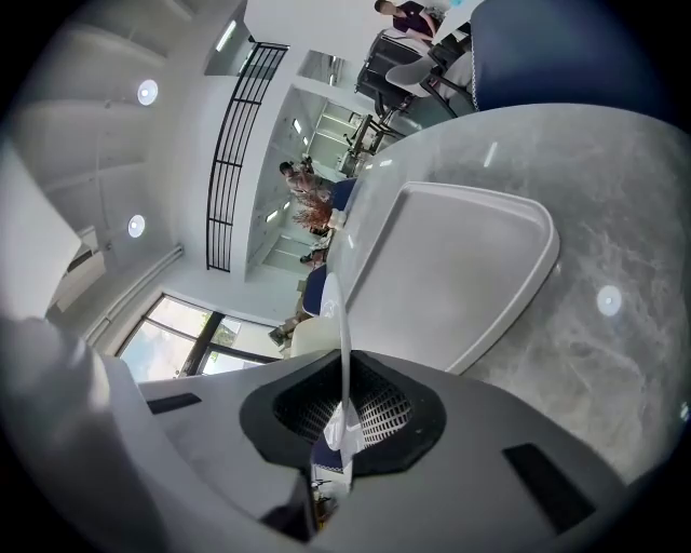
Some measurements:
[request] What's the camera's distance to the surface at x=298, y=378 (inches)?
[reply] About 2.6 inches.
[request] What's nearer the camera in this picture, the surface at x=308, y=368 or the surface at x=314, y=306?
[reply] The surface at x=308, y=368.
[request] Checking: how far is the surface at x=389, y=140 from my camera right now (inches)?
[reply] About 92.6 inches.
[request] How distant is the surface at x=308, y=368 from the surface at x=298, y=378 (inches)?
[reply] About 0.4 inches.
[request] Give me the direct distance from the surface at x=206, y=187 to the surface at x=381, y=173. In inches, please.
[reply] About 186.9 inches.
